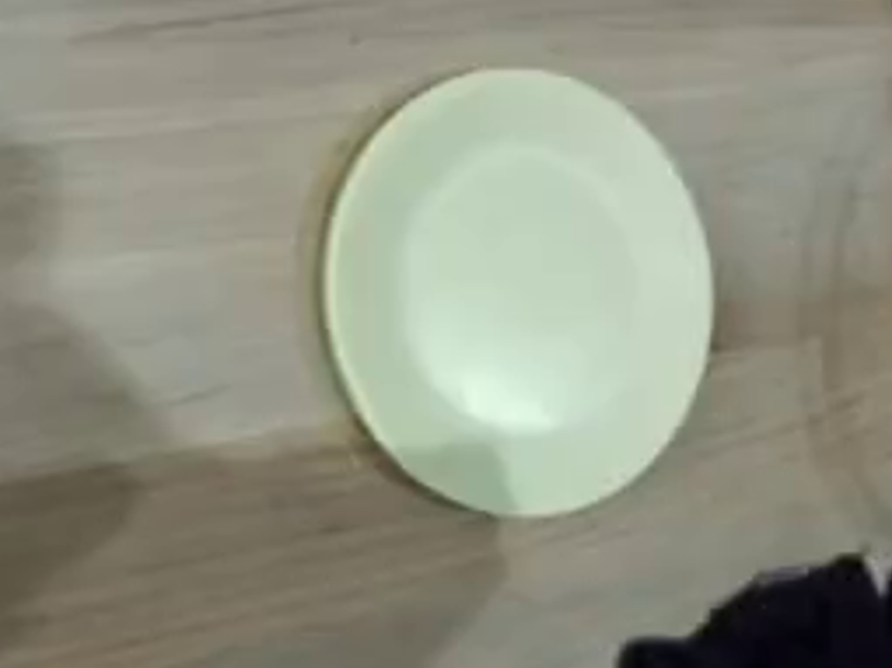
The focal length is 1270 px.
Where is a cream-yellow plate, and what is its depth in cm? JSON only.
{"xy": [515, 243], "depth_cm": 33.2}
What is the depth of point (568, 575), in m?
0.354
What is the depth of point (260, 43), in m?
0.295
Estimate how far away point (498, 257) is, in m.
0.329
